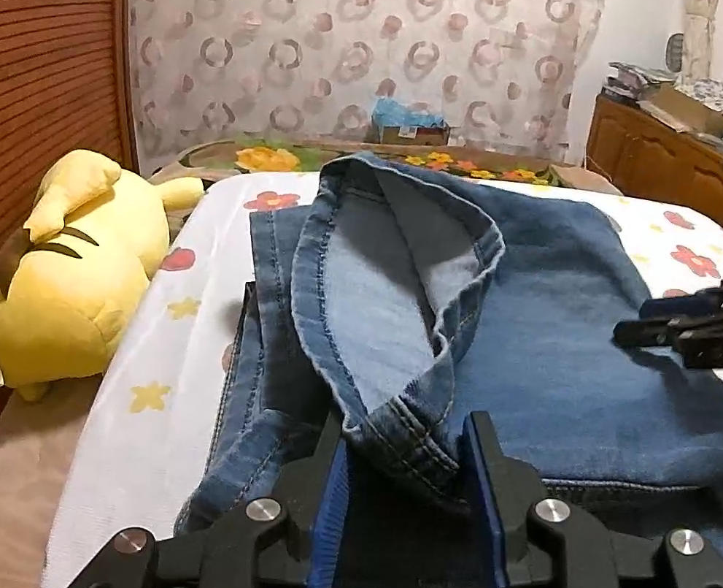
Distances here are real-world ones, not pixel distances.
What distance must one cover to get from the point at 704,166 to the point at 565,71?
85.3 cm

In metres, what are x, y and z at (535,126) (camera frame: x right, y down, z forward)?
(0.827, -0.825, 1.967)

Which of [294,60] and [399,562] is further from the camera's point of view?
[294,60]

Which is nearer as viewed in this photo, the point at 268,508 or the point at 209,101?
the point at 268,508

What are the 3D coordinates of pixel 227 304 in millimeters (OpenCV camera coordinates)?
(-88, 7, 286)

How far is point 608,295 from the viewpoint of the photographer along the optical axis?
0.773 feet

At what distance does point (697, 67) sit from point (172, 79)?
2400mm

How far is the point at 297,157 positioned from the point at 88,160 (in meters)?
0.781

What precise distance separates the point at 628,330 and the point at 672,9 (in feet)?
8.148

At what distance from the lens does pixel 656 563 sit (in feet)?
0.187

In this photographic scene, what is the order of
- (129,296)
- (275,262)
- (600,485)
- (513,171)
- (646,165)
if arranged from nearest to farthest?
(600,485) < (275,262) < (129,296) < (513,171) < (646,165)

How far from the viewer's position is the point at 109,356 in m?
0.450

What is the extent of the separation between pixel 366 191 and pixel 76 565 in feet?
0.756

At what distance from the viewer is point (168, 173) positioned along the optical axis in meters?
1.087

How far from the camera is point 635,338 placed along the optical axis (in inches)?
7.82

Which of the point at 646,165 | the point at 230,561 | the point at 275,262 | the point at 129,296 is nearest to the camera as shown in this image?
the point at 230,561

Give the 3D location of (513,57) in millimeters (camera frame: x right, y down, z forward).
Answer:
(670, -1104, 1791)

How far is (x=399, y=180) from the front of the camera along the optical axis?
0.231m

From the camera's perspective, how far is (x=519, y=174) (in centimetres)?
129.9

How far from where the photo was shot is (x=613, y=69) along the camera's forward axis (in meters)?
1.793

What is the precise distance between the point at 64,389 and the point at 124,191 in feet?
0.942

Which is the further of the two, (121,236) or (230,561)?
(121,236)

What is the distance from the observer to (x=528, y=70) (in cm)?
182.0
